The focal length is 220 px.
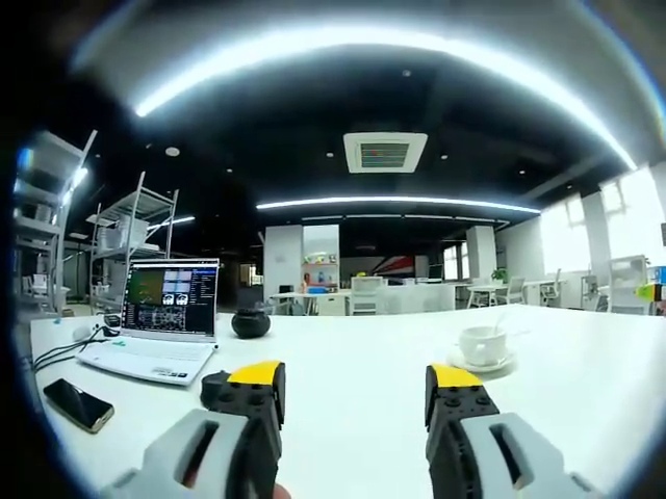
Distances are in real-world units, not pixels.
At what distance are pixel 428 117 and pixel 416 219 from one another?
372.5 centimetres

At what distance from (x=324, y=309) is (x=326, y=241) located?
158.3 cm

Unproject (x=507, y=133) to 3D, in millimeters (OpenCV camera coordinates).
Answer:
(1918, -1635, 1803)

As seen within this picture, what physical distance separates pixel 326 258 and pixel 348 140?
2.421 metres

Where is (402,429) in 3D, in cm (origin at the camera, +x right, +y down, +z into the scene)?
(6.1, 19.2, 20.2)

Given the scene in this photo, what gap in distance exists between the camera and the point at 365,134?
203.9cm

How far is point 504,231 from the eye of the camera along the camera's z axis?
214.74 inches

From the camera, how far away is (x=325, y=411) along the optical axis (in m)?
0.254

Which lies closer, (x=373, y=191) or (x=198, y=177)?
(x=198, y=177)

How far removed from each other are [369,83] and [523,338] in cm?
213.1

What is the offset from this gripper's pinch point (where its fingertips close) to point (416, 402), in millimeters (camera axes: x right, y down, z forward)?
(98, 146, 140)

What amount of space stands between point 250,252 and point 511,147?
19.175 ft

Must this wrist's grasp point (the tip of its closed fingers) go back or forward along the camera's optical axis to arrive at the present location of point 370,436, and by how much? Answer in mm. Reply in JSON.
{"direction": "forward", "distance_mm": 71}

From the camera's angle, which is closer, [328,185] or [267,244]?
[328,185]

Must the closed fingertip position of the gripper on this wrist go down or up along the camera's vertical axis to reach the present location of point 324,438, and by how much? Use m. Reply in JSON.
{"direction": "down", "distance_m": 0.144}

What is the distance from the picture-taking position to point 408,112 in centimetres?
182.2

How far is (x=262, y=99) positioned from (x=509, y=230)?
262.91 inches

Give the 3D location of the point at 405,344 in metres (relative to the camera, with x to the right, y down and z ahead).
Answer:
(0.152, 0.216, 0.572)

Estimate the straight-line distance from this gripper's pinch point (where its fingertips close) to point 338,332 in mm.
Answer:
669

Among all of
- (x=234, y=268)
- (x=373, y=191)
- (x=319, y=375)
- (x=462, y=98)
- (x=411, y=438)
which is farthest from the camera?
(x=234, y=268)

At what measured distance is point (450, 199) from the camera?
157.39 inches

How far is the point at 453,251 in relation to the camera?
5.559 metres

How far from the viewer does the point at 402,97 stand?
1606mm

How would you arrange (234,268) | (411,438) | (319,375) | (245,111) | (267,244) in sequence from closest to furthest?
(411,438) < (319,375) < (245,111) < (234,268) < (267,244)

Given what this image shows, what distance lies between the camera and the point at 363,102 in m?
1.705

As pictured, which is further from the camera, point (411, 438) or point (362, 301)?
point (362, 301)

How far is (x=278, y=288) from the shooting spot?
529.5cm
